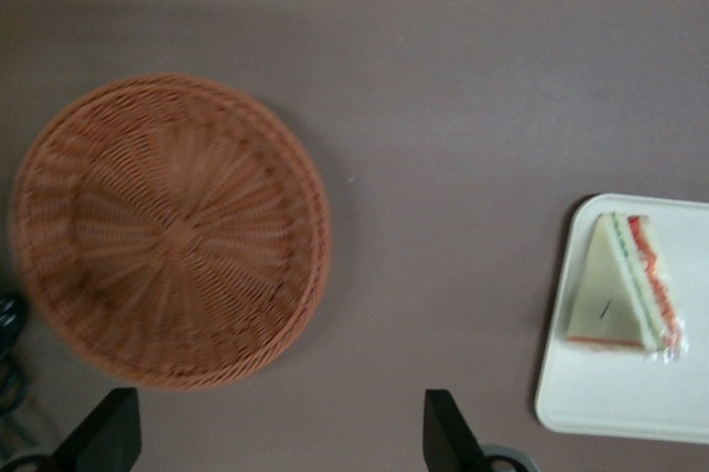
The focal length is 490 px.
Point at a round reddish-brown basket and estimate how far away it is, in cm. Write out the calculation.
Location: (172, 236)
Opposite edges: (57, 116), (287, 346)
Span in the image = √((287 - 57)² + (346 - 116)²) = 325 px
Actual span ≈ 28.9 cm
Depth = focal length × actual span / span in the image = 490 × 28.9 / 325 = 43.6 cm
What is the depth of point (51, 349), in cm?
51.8
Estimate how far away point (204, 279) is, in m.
0.490
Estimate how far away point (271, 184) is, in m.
0.469
